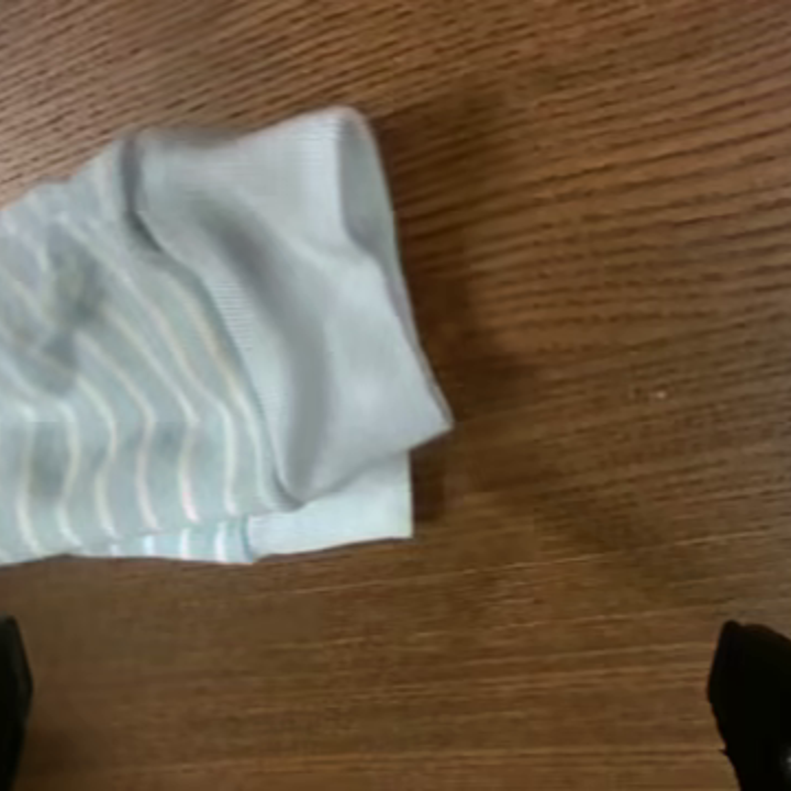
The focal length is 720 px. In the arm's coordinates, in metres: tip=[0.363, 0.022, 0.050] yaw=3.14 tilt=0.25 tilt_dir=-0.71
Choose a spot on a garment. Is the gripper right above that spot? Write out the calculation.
Garment: at (108, 374)
Spot straight below the gripper: (442, 482)
Offset right in the picture ~ -0.076 m
Offset up in the picture ~ 0.020 m
Picture right, in the arm's axes = (cos(yaw), sin(yaw)) = (cos(3.14), sin(3.14)) = (-1.000, 0.002)
Picture up, in the arm's axes = (-sin(yaw), cos(yaw)) = (-0.002, -1.000)
Move = offset right * picture right + offset up * picture up = -0.076 * (-1.000, 0.002) + 0.020 * (-0.002, -1.000) = (0.076, -0.020) m
Goal = tip + move = (0.363, 0.022) + (0.076, -0.020) = (0.439, 0.002) m
Length of the move = sqrt(0.076**2 + (-0.020)**2) = 0.079 m
Lined up (within 0.02 m)? 0.079 >= 0.02, so no
